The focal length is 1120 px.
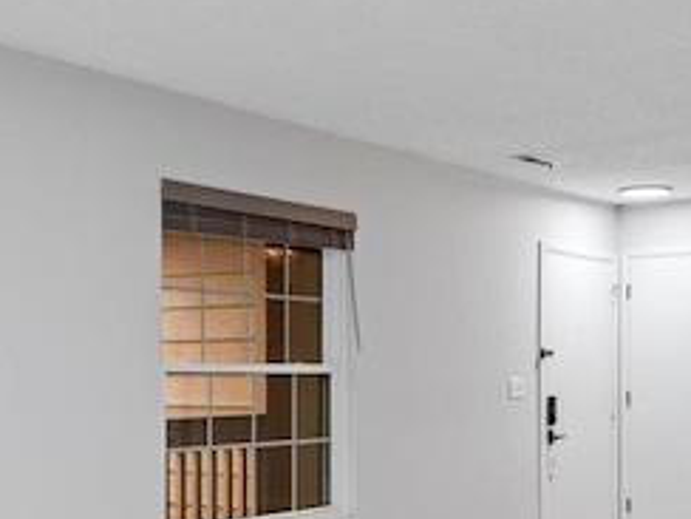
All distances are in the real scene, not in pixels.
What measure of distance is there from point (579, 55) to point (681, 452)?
4140mm

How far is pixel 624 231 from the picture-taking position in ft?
26.1

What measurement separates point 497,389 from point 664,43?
3067 millimetres

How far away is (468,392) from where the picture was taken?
21.2 ft

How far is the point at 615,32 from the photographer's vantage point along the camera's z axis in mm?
3956

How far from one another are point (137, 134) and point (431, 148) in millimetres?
1752

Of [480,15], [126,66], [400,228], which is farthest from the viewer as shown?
[400,228]

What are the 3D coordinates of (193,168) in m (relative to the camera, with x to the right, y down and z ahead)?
(-0.64, -0.38, 5.12)

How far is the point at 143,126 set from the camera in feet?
16.2

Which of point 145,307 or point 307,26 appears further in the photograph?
point 145,307

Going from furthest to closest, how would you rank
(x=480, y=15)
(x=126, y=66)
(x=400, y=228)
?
(x=400, y=228)
(x=126, y=66)
(x=480, y=15)

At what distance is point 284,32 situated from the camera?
4135mm

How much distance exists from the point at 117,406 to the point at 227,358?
738 millimetres

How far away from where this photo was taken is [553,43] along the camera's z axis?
412 cm

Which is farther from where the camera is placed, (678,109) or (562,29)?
(678,109)

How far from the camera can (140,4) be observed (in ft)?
12.8

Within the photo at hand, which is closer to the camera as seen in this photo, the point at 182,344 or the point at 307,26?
the point at 307,26

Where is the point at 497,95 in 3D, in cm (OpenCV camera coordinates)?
(66, -70, 486)

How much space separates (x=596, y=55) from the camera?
424cm

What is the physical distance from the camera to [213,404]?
17.4 feet

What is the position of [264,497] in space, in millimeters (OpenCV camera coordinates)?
(-385, 1155, 5459)

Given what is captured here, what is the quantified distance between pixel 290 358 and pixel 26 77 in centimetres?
184

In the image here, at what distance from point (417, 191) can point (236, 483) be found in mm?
1919
